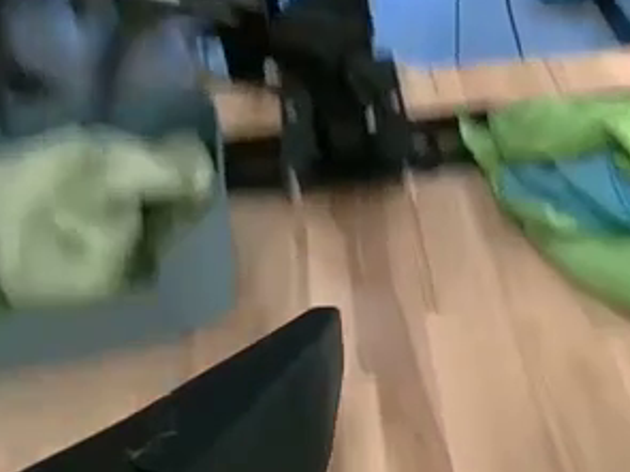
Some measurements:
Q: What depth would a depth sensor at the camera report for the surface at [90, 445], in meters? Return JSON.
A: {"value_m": 0.071}
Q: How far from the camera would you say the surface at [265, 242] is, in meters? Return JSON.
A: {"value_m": 0.630}
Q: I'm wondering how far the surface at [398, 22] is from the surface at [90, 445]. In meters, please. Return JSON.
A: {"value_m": 2.722}
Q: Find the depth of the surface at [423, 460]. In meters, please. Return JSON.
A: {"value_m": 0.462}
